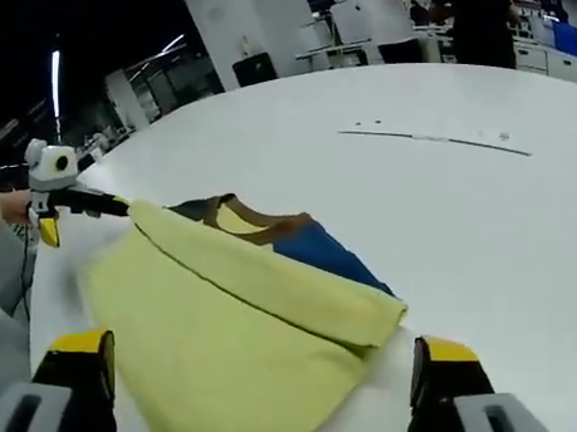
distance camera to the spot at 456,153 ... 269 mm
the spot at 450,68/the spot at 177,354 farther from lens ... the spot at 450,68
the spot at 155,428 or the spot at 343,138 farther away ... the spot at 343,138
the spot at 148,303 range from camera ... 217 mm
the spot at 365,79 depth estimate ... 674 mm
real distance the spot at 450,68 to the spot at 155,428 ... 962 mm
